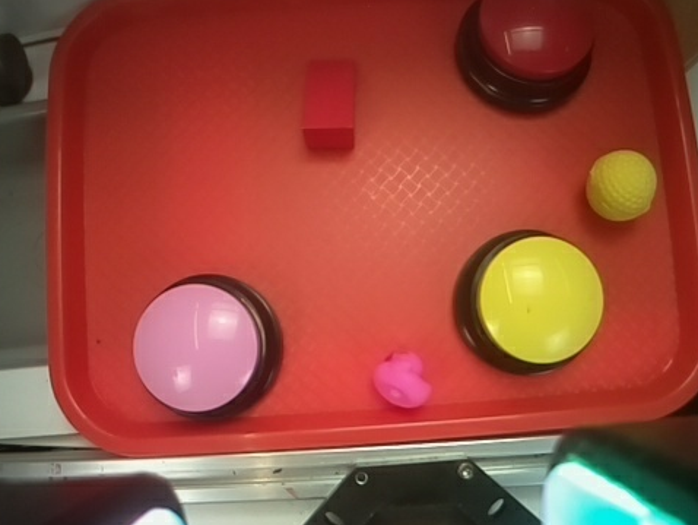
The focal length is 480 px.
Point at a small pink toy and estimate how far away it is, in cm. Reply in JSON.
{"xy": [402, 380], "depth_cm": 27.2}
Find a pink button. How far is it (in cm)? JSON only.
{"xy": [197, 348], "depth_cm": 25.3}
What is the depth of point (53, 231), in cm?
28.5
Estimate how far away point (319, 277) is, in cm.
29.3
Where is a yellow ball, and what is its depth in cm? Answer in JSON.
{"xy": [621, 184], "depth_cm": 26.4}
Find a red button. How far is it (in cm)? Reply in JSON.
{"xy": [530, 34], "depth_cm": 26.4}
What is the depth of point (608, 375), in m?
0.291
